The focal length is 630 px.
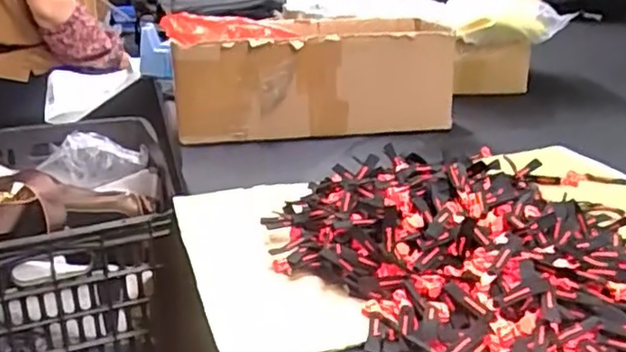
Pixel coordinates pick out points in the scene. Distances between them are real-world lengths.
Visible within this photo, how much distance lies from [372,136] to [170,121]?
370mm

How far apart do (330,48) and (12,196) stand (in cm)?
46.5

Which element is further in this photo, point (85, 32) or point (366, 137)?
point (85, 32)

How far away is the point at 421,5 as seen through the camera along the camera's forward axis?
3.805 feet

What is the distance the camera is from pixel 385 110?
925 mm

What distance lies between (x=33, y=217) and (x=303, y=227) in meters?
0.40

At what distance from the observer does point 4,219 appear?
803 millimetres

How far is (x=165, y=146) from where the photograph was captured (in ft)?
3.67

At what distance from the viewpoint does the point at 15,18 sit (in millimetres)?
1329

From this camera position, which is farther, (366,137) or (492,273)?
(366,137)

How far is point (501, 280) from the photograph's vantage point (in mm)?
533

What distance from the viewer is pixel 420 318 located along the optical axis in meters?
0.51

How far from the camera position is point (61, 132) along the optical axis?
3.725 ft

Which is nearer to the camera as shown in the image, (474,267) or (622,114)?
(474,267)

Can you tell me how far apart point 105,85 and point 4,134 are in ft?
1.12

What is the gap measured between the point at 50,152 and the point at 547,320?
95.5cm

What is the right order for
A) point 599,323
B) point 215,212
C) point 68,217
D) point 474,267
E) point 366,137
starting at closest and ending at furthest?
point 599,323
point 474,267
point 215,212
point 68,217
point 366,137

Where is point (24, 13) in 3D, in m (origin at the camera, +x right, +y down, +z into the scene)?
(-0.626, -0.354, 1.335)

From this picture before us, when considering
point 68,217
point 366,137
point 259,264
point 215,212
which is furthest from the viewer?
point 366,137

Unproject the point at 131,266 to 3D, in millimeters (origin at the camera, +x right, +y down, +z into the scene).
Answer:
(-239, 119, 819)

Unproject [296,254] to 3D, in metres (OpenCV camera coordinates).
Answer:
(-0.016, 0.074, 0.587)

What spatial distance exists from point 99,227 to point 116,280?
0.254ft

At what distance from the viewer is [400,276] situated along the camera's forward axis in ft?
1.78
